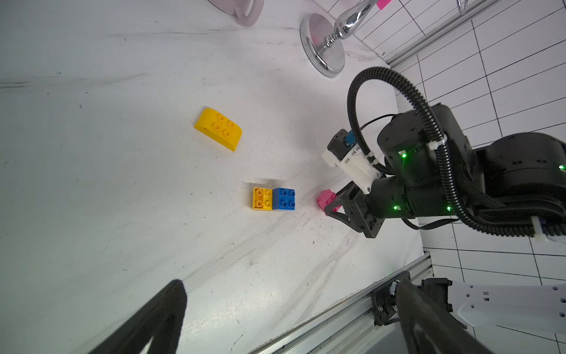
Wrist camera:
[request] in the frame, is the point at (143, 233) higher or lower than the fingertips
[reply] The point at (143, 233) is higher in the frame.
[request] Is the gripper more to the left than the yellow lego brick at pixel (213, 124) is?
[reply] no
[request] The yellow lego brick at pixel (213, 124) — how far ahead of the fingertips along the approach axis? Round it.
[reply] Looks like 22 centimetres.
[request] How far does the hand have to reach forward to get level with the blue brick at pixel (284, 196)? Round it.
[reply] About 21 centimetres, forward only.
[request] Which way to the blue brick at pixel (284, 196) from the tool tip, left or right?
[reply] Going by the photo, left.
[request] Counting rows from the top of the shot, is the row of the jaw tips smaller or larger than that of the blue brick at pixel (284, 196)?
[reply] The row number is larger for the jaw tips.
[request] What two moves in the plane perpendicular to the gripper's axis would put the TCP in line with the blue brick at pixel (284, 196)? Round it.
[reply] Shift 1 centimetre to the left and 8 centimetres down.
